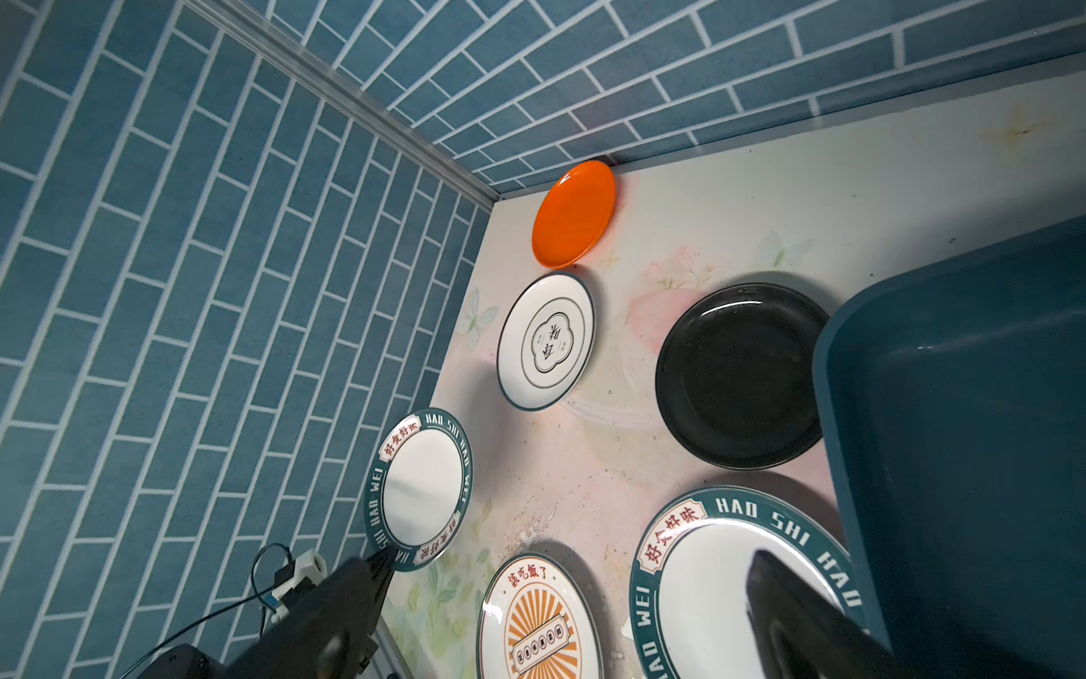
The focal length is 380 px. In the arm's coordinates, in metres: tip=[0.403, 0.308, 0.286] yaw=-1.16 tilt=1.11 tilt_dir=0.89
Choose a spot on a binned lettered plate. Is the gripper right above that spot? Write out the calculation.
Binned lettered plate: at (537, 630)
Going straight down, the gripper lands at: (802, 559)
Error right in the image ~ -0.272 m
Error up in the image ~ -0.066 m
Image right, in the arm's axes = (cos(yaw), sin(yaw)) = (cos(-1.16), sin(-1.16)) = (0.399, -0.917)
Image up, in the arm's axes = (-sin(yaw), cos(yaw)) = (0.917, 0.399)
Move = error right * image right + error up * image up = -0.272 * (0.399, -0.917) + (-0.066) * (0.917, 0.399) = (-0.169, 0.223) m
Target = tip + move = (0.403, 0.308) + (-0.169, 0.223) = (0.234, 0.531) m
Distance to move = sqrt((-0.169)**2 + 0.223**2) = 0.280 m
Lined up (within 0.02 m)? 0.280 >= 0.02, so no
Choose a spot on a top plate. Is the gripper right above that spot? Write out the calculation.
Top plate: at (544, 343)
Going straight down, the gripper lands at: (802, 559)
Error right in the image ~ -0.246 m
Error up in the image ~ 0.246 m
Image right, in the arm's axes = (cos(yaw), sin(yaw)) = (cos(-1.16), sin(-1.16)) = (0.399, -0.917)
Image up, in the arm's axes = (-sin(yaw), cos(yaw)) = (0.917, 0.399)
Move = error right * image right + error up * image up = -0.246 * (0.399, -0.917) + 0.246 * (0.917, 0.399) = (0.127, 0.324) m
Target = tip + move = (0.403, 0.308) + (0.127, 0.324) = (0.530, 0.632) m
Distance to move = sqrt(0.127**2 + 0.324**2) = 0.348 m
Lined up (within 0.02 m)? 0.348 >= 0.02, so no
